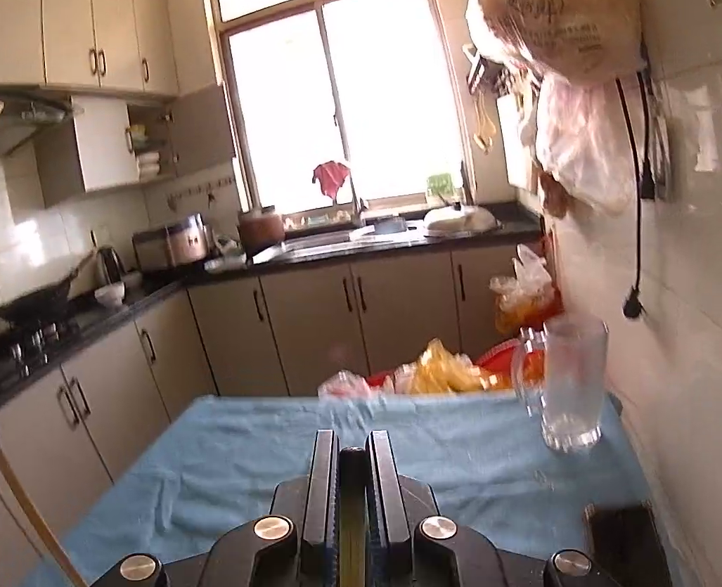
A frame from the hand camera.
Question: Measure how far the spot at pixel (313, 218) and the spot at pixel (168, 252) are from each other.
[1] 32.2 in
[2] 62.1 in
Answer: [1] 32.2 in

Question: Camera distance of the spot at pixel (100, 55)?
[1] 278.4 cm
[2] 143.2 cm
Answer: [2] 143.2 cm

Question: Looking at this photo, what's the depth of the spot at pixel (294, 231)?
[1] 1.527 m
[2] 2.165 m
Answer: [2] 2.165 m

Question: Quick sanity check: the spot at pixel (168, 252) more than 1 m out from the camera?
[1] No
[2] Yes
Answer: [2] Yes

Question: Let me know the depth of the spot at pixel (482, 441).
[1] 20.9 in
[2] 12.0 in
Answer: [1] 20.9 in

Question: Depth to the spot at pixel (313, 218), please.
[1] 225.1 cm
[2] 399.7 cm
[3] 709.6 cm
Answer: [1] 225.1 cm

